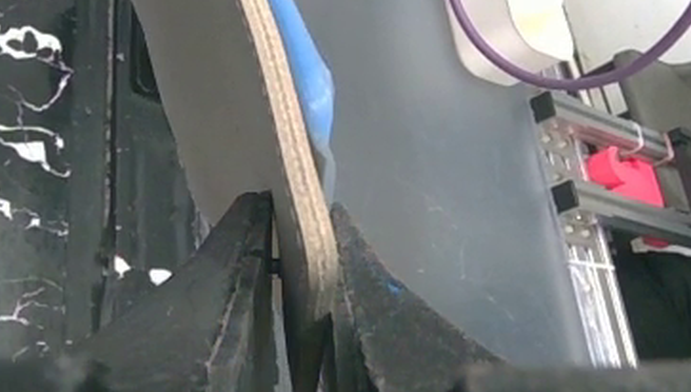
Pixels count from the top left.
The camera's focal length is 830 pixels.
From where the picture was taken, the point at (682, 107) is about 80 inches away.
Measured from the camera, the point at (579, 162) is 37 inches away.
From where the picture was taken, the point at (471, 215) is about 31 inches away.
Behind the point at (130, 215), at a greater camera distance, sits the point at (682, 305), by 21 inches.
